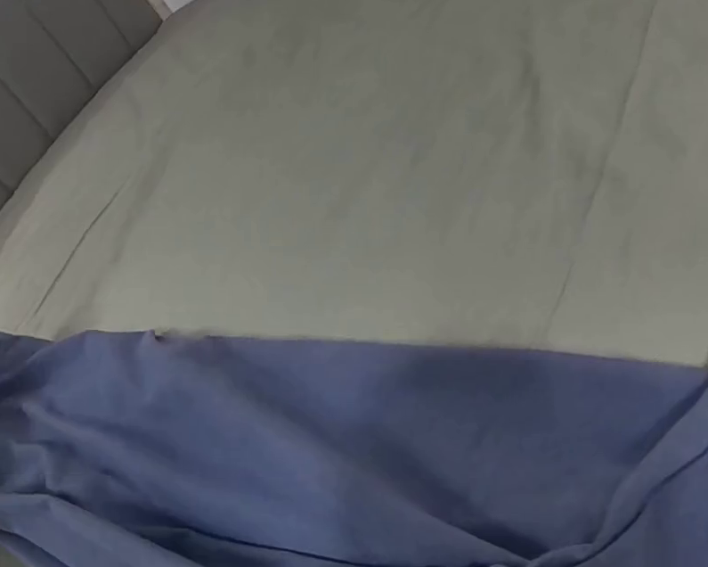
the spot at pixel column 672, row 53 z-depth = 27cm.
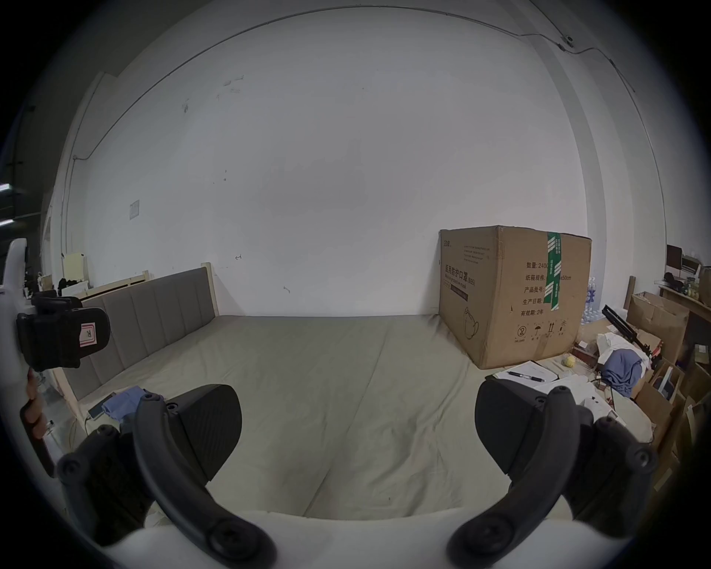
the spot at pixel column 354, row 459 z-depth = 35cm.
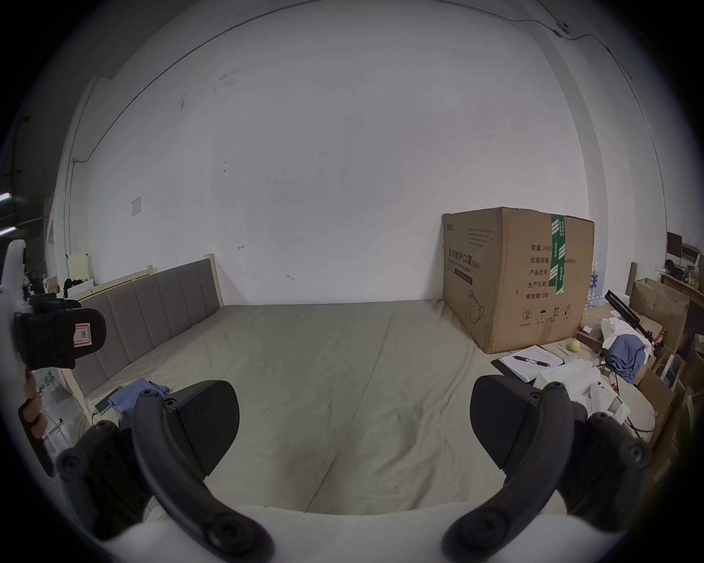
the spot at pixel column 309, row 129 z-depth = 102cm.
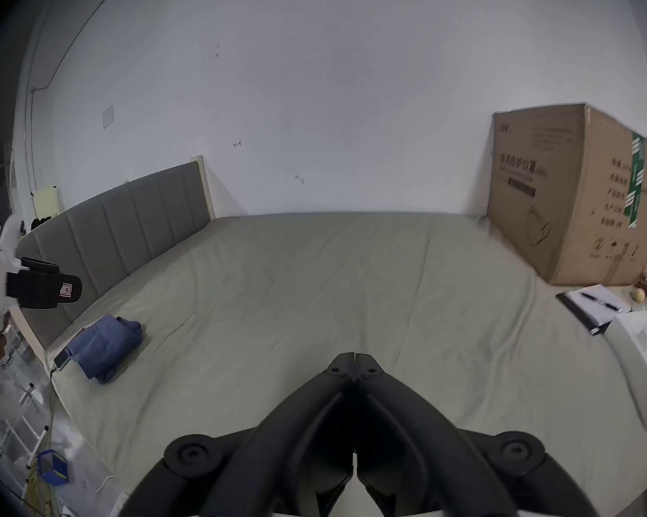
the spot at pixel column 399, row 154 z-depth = 94cm.
